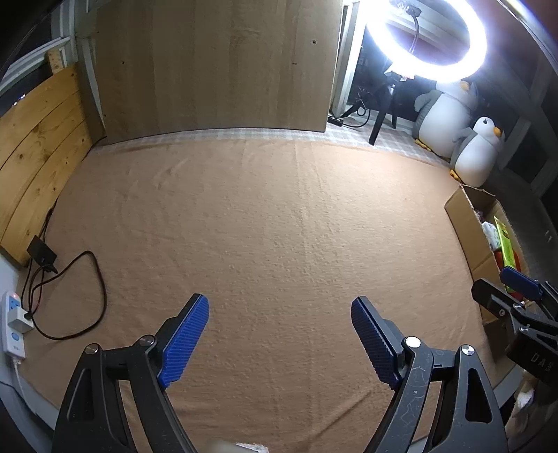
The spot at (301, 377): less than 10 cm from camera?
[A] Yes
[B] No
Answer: B
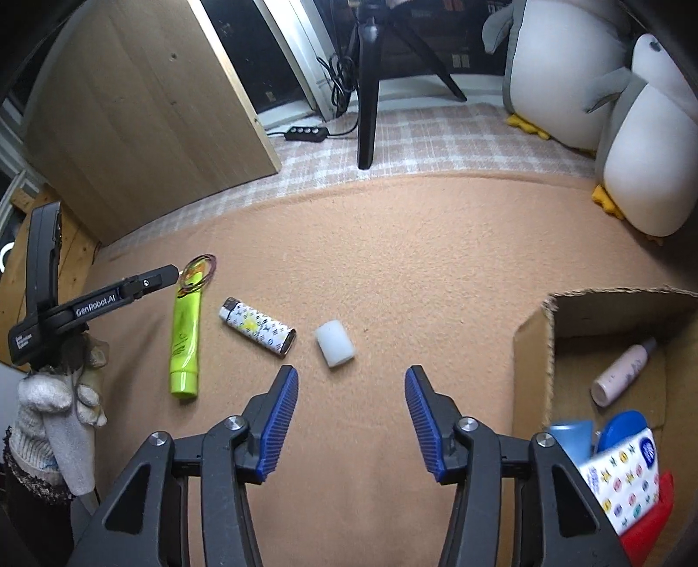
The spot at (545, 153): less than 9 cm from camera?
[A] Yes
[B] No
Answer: B
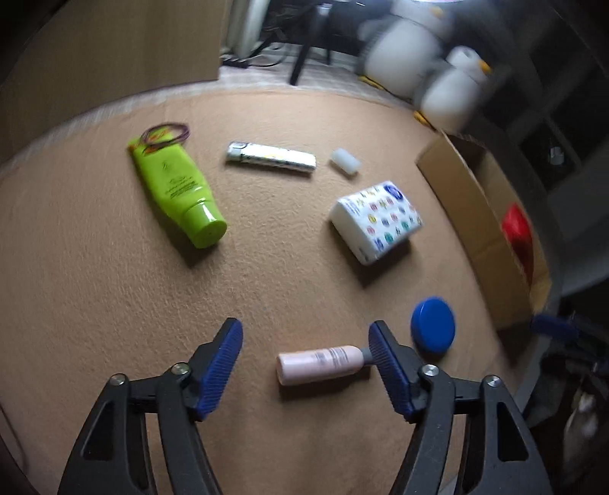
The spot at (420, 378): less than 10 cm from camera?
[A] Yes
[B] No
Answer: A
